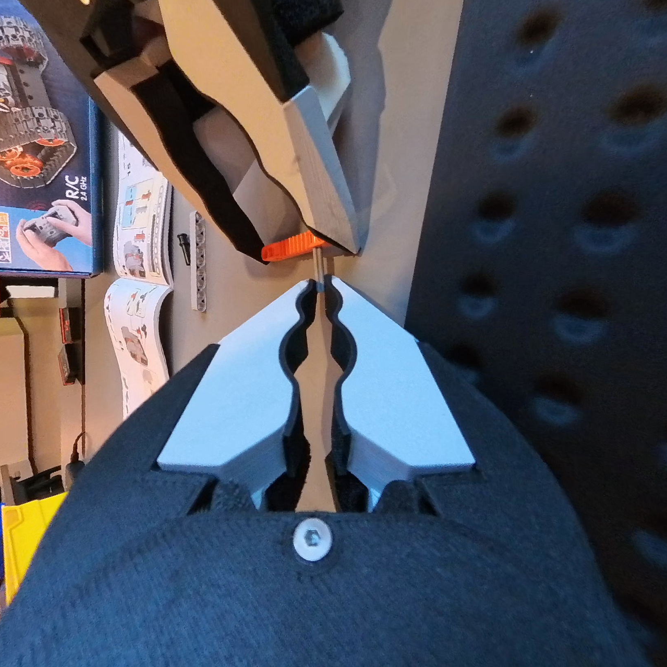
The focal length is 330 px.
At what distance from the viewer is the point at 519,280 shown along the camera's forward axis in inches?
3.46

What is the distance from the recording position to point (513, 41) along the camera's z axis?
0.081m

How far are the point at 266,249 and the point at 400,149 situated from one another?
0.082 meters

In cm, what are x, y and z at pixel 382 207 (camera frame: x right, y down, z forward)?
(2.0, -5.3, 13.4)

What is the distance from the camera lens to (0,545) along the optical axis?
5.118ft

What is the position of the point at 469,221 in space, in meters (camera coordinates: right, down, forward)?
(0.039, -0.033, 0.094)

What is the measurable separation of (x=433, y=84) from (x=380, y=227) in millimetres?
53

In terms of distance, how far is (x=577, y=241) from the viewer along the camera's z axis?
0.079 meters

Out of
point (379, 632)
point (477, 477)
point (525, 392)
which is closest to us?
point (379, 632)

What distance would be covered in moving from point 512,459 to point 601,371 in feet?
0.109

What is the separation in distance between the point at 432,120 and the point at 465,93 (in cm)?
2.7

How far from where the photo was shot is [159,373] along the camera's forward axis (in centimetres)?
28.1

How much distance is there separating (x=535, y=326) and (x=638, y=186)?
3.6cm

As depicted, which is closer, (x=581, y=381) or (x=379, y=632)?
(x=379, y=632)

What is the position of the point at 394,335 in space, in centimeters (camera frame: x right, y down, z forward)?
(1.8, 0.0, 9.9)

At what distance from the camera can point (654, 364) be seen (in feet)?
0.241

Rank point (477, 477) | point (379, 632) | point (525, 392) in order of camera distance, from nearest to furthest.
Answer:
point (379, 632) → point (477, 477) → point (525, 392)

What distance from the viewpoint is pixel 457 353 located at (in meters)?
0.102

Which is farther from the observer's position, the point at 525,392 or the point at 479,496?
the point at 525,392

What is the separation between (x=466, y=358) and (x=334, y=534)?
0.065 m

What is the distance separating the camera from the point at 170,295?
271 millimetres

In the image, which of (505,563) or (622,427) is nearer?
(505,563)

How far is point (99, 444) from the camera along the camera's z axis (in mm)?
456
